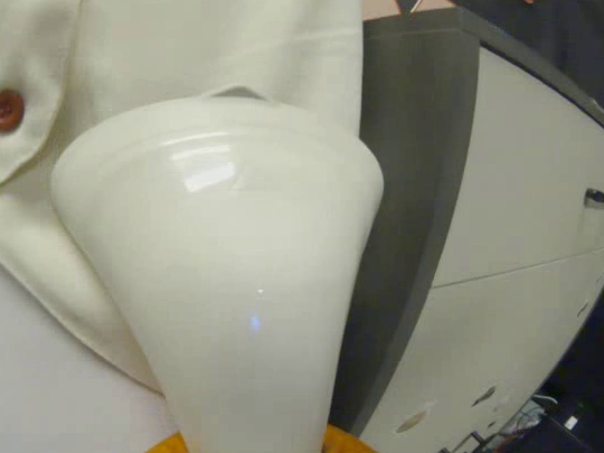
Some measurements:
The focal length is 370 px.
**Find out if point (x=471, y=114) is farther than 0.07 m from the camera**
yes

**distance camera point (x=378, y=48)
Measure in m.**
0.169 m

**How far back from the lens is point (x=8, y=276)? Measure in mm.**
101 mm

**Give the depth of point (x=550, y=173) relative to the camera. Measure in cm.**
21.0 cm

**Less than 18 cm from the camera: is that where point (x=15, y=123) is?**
yes

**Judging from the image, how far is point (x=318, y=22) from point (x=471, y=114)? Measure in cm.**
8.1 cm

